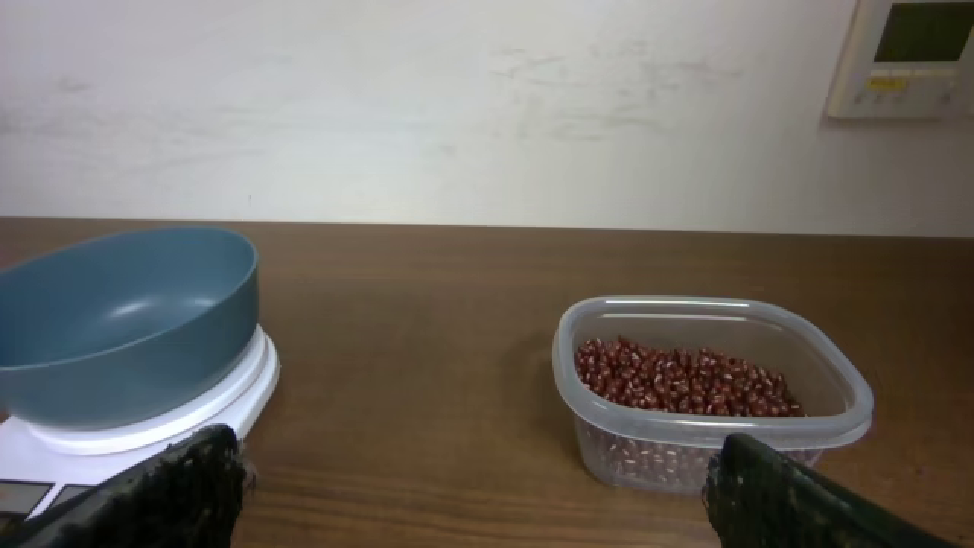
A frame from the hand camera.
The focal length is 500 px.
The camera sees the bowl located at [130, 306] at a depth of 14.6 inches.
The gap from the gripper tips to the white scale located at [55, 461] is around 12.6 inches.
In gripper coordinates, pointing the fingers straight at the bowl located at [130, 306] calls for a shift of 10.6 inches to the left and 4.2 inches down.
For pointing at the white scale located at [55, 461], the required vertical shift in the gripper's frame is down.
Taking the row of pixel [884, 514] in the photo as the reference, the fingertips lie above it.
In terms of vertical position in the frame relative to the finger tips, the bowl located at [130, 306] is further up.
